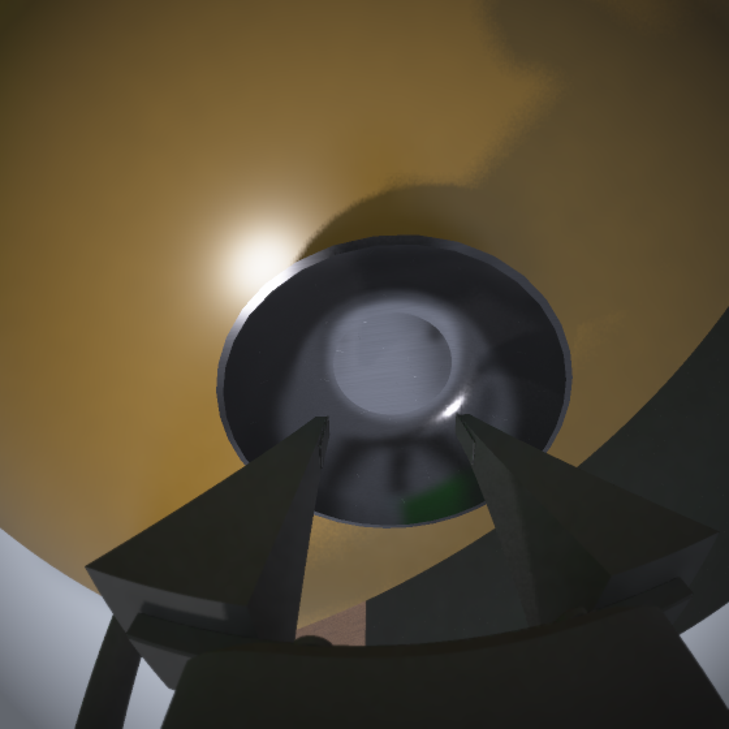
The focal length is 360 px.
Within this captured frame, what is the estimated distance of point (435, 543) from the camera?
26.6 cm

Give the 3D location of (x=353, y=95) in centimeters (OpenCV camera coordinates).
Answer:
(-0.4, -10.8, 11.5)

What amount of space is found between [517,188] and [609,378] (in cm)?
12.7

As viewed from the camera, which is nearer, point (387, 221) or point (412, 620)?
point (387, 221)

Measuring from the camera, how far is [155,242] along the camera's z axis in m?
0.146

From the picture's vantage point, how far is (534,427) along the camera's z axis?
15.1cm

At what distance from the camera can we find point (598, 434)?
204 mm

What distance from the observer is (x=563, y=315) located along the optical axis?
0.162m

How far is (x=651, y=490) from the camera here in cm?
40.2

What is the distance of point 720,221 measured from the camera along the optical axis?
0.408ft

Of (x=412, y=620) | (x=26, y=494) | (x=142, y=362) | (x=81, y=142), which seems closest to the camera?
(x=81, y=142)

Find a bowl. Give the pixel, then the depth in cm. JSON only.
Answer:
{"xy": [395, 371], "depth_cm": 17.6}

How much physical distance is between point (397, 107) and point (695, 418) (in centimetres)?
59.8

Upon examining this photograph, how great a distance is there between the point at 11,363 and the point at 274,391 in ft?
0.785

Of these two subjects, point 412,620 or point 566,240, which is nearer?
point 566,240

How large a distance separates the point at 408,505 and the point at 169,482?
0.597ft

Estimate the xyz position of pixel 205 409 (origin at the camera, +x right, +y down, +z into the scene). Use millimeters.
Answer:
(-95, 27, 197)

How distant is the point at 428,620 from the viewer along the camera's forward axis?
2.074 ft
